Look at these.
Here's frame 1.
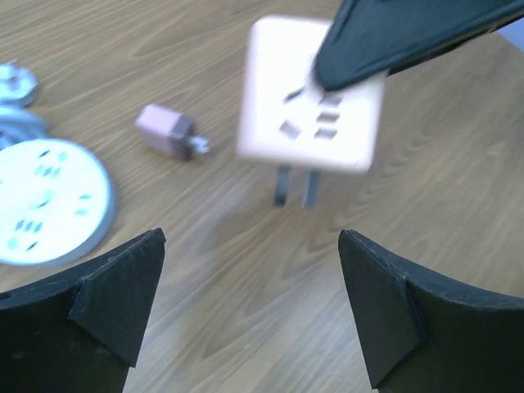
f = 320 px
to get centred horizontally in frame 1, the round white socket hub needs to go right.
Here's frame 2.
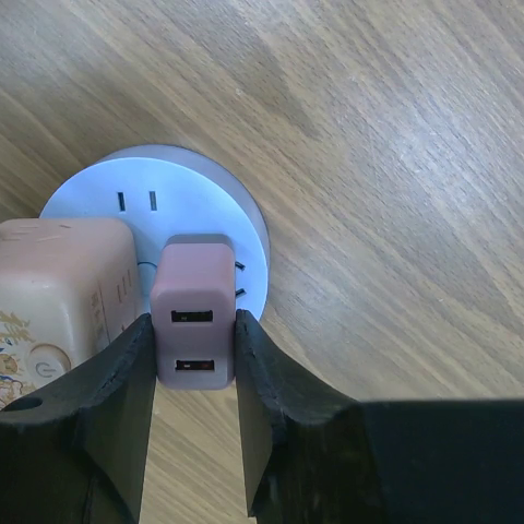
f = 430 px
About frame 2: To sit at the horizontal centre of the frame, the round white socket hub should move right.
